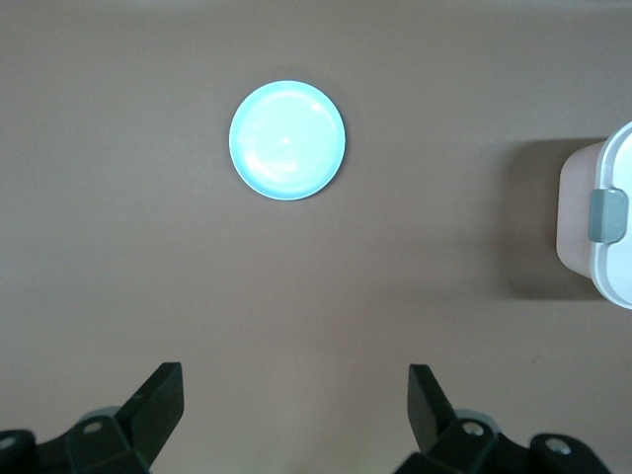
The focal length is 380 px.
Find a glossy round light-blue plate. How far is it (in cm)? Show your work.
Pixel: (287, 140)
Endpoints: (260, 194), (314, 87)
Apparent span = √((314 - 260)² + (194 - 87)²) = 120 px
True span ≈ 18.7 cm
Depth = focal length · true span / apparent span = 380 · 18.7 / 120 = 59.2 cm
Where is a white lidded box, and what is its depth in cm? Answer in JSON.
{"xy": [605, 222], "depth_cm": 45.6}
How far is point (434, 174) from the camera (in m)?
0.614
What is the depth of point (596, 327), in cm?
62.6
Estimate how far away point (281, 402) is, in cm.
67.7
